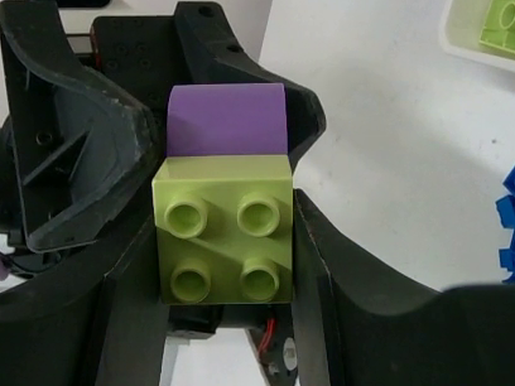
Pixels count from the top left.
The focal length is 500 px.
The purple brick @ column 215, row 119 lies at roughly 0.132 meters from the camera.
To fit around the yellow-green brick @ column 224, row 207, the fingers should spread 0.031 meters.
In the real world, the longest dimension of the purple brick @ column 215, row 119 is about 0.031 meters.
